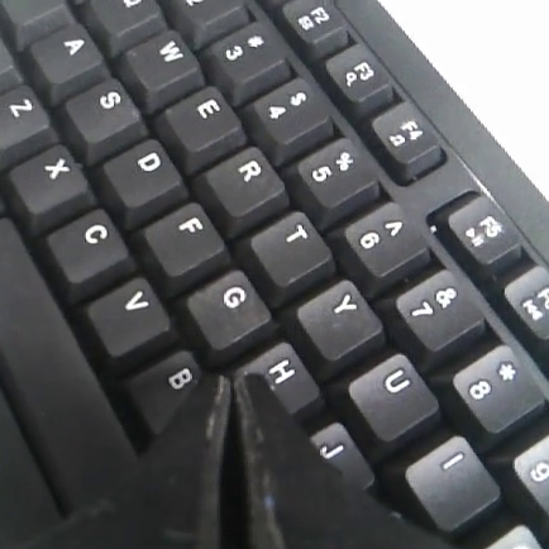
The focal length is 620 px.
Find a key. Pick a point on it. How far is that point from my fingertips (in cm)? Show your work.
Where the fingertips would meet: at (231, 453), depth ≈ 12.0 cm
Key: at (60, 401), depth ≈ 12.9 cm
Ahead = object depth − fingertip depth = 12.9 − 12.0 = 0.9 cm
Right of the fingertips ≈ -3.5 cm
Down from the fingertips ≈ -0.8 cm
Total distance = √(ahead² + right² + down²) = √(0.9² + (-3.5)² + (-0.8)²) = 3.7 cm
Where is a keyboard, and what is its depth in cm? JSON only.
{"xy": [146, 195], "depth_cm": 14.2}
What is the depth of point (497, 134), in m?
0.170
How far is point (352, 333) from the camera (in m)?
0.131
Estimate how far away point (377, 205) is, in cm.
14.3
